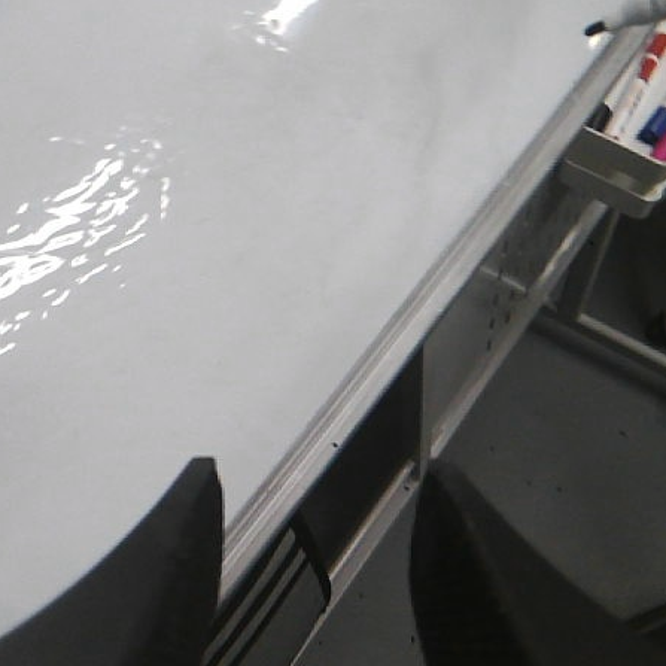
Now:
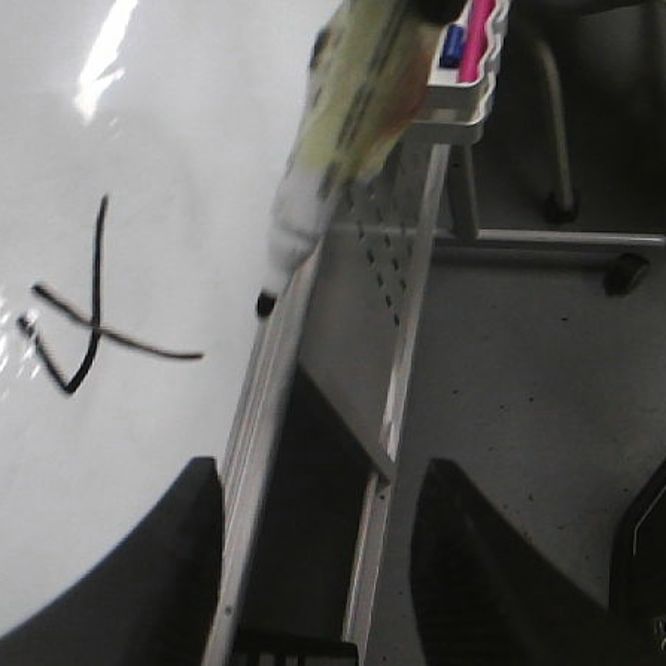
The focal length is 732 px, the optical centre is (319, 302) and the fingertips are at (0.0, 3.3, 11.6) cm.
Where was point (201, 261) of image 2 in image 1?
[417, 186]
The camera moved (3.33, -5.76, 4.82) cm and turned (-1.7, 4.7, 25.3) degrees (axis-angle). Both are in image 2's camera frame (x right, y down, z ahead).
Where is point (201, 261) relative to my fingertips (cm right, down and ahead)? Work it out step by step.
Match in image 1: (417, 186)
Lens distortion: small
With the camera's turn undone = (417, 186) rotated by (1.7, -4.7, -25.3) degrees = (295, 147)
Shift in y = 147 − 261 = -114 px
Pixels from centre = 147 − 302 = -155 px
Depth = (focal length × move down − pixels from centre × move ahead) / shift = (732 × (-5.76) − (-155) × 4.82) / (-114) = (-4216.32 − (-747.1)) / (-114) = -3469.22 / (-114) = 30.4 cm
Right of the camera = (x − centre x) × depth / focal length = (201 − 319) × 30.4 / 732 = -4.9 cm
Down from the camera = (y − centre y) × depth / focal length = (261 − 302) × 30.4 / 732 = -1.7 cm
Offset = (right, down, depth) − fingertips = (-4.9, -1.7, 30.4) − (0.0, 3.3, 11.6) = (-4.9, -5.0, 18.8) cm
Between the fingers? no
